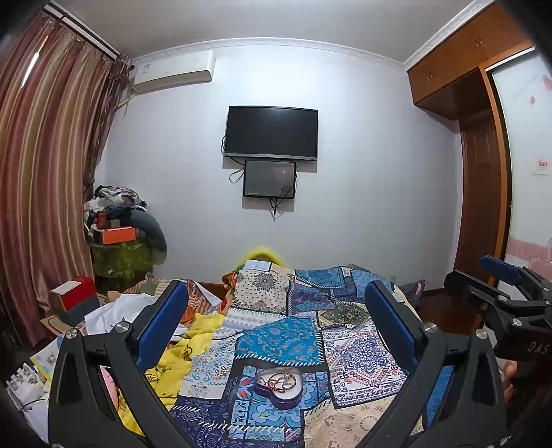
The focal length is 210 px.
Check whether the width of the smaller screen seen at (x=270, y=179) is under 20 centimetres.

no

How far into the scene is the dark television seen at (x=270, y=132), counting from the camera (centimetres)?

158.6 centimetres

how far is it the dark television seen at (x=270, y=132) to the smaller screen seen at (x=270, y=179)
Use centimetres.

38.0 centimetres

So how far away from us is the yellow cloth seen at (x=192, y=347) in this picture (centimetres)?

50.8 centimetres

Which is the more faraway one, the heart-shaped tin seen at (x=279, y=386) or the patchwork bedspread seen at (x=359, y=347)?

the patchwork bedspread

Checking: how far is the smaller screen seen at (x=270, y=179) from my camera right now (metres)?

1.617 metres

